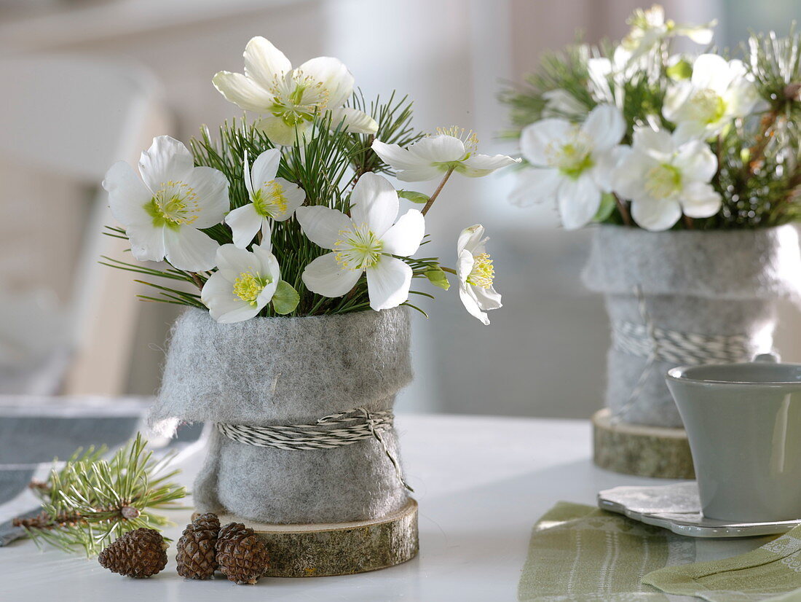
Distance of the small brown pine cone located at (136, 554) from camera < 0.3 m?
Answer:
Nope.
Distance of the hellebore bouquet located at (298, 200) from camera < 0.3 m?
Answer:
Nope.
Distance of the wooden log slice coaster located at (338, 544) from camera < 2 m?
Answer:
Yep.
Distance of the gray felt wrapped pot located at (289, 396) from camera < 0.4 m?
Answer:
Nope.
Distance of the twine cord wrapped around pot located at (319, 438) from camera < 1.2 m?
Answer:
Yep.
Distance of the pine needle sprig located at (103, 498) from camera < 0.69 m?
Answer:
Nope.
